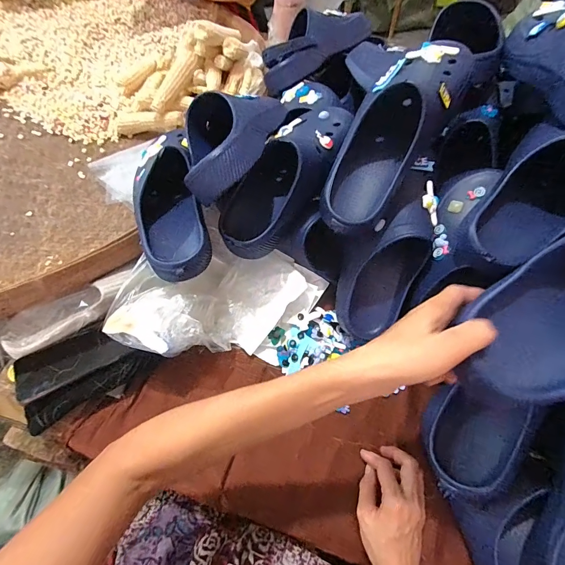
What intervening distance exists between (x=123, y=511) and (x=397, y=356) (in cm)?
24.1

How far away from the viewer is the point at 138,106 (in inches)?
31.61

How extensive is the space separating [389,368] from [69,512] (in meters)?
0.249

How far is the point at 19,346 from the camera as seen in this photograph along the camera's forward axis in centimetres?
50.8

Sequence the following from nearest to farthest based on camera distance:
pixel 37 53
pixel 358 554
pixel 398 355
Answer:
pixel 398 355 < pixel 358 554 < pixel 37 53

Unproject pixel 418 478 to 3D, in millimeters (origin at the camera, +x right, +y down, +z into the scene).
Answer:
(167, 241, 433)

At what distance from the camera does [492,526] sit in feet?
1.284

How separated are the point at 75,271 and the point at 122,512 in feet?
1.140

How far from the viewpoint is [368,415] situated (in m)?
0.508

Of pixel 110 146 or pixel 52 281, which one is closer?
pixel 52 281

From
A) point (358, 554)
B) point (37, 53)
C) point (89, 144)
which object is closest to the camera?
point (358, 554)

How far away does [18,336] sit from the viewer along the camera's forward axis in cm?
52.3

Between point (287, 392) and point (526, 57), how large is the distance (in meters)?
0.554

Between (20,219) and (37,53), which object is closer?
(20,219)

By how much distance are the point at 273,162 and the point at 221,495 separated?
467 millimetres

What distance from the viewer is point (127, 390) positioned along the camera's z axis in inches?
20.47

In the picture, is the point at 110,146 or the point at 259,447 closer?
the point at 259,447

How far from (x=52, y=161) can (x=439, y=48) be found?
0.748m

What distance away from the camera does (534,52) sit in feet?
1.557

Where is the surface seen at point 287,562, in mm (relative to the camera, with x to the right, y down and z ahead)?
(6, 379, 479)

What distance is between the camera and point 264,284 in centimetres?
56.0

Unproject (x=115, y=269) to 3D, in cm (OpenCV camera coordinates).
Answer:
(-25.6, -1.9, 54.1)

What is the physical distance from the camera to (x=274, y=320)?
0.550 m
